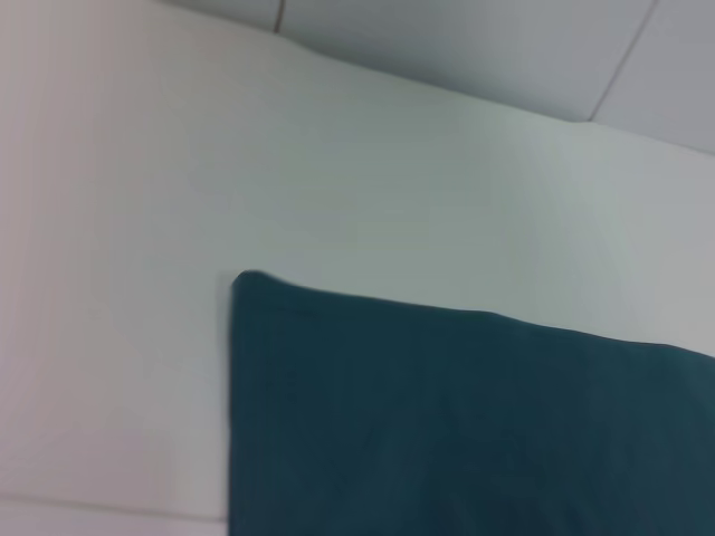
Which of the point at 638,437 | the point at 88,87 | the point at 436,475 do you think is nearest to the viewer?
the point at 436,475

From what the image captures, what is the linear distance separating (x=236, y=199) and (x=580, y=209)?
1.077 feet

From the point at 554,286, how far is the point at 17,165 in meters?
0.382

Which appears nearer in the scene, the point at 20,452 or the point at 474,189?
the point at 20,452

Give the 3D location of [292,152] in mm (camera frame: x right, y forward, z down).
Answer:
(-47, 549, -97)

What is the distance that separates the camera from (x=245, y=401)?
34.5 cm

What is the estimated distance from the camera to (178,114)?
53.7cm

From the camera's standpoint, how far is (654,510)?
372 mm

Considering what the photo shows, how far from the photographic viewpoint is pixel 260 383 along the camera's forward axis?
1.168ft

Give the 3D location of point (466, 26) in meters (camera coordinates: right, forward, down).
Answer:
(0.121, 0.715, -0.257)

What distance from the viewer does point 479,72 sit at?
2.459 ft

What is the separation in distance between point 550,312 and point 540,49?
373mm

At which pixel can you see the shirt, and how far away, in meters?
[469, 424], 0.380 meters

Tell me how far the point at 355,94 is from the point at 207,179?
0.794 ft

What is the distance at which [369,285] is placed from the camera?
0.449 m

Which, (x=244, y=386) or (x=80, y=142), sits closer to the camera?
(x=244, y=386)

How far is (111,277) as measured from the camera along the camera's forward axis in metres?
0.385

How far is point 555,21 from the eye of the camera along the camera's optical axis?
72.3cm
